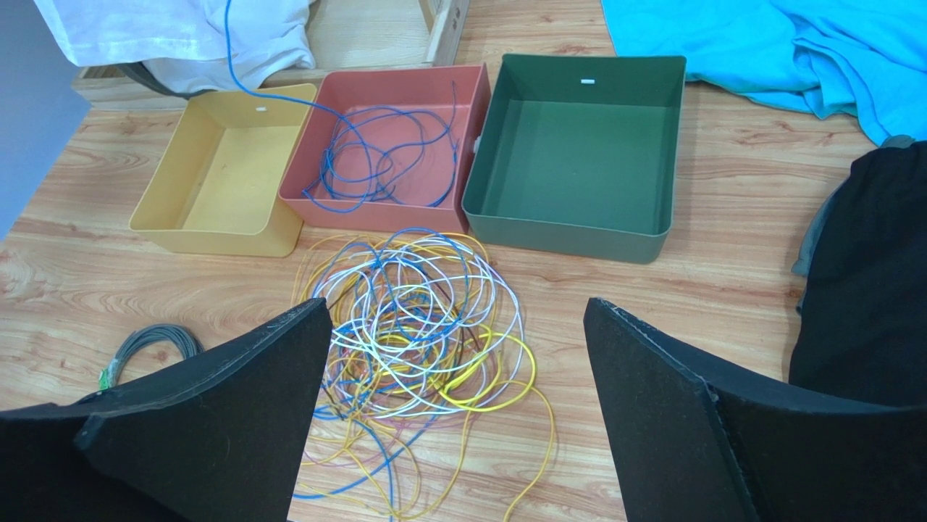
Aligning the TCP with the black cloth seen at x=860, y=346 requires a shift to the right.
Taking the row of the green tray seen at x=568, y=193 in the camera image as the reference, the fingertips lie below it.
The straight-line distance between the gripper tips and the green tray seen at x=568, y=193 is 36.2 centimeters.
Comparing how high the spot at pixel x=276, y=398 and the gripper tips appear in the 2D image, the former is lower.
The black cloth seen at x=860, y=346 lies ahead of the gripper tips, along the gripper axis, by 8.3 centimeters.
